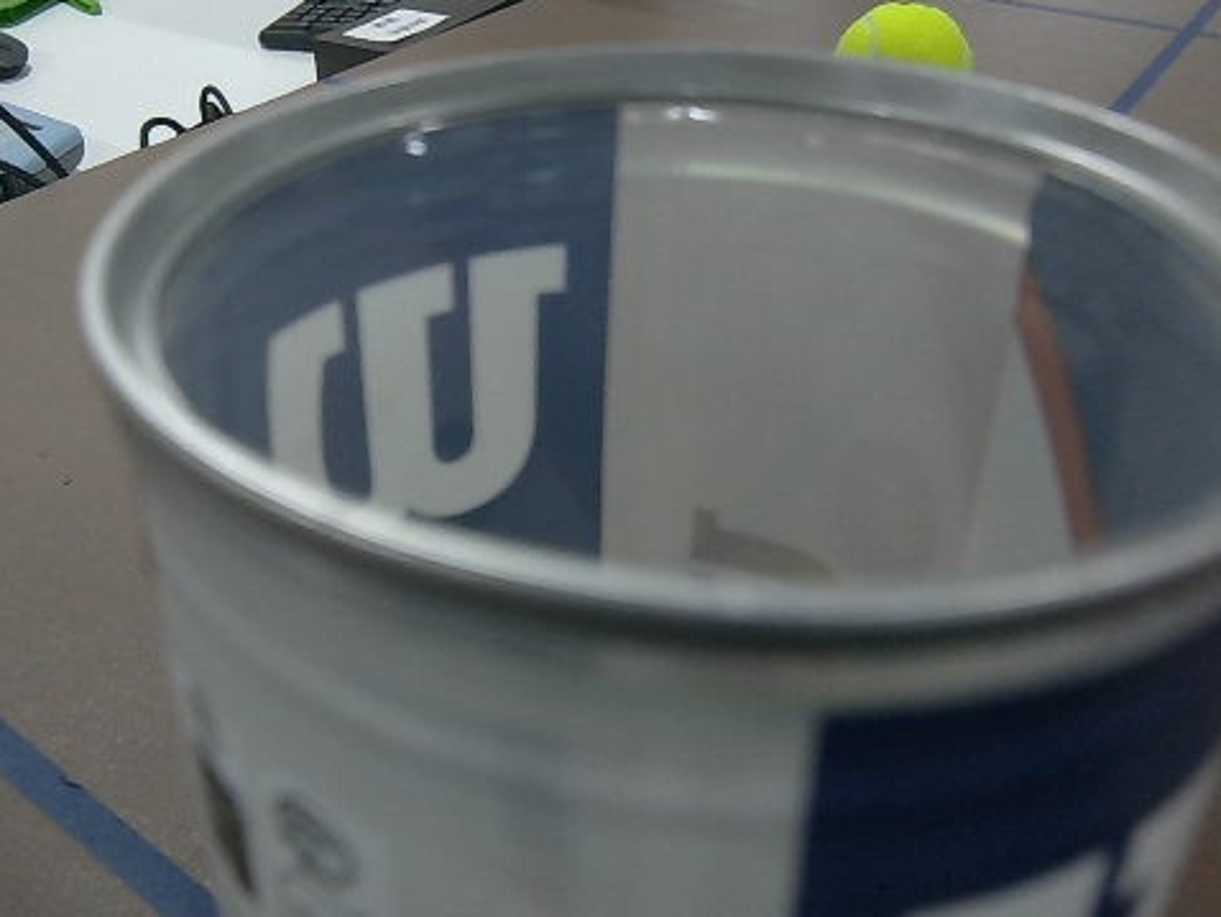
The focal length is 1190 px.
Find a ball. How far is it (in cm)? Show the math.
Pixel: (920, 34)
Edges: (851, 25), (967, 40)
Apparent size = √((967 − 851)² + (40 − 25)²) = 117 px
Actual size ≈ 5.8 cm
Depth = focal length × actual size ÷ apparent size = 1190 × 5.8 ÷ 117 = 59.0 cm
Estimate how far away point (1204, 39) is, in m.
0.754
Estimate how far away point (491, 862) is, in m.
0.115
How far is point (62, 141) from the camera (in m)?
0.845
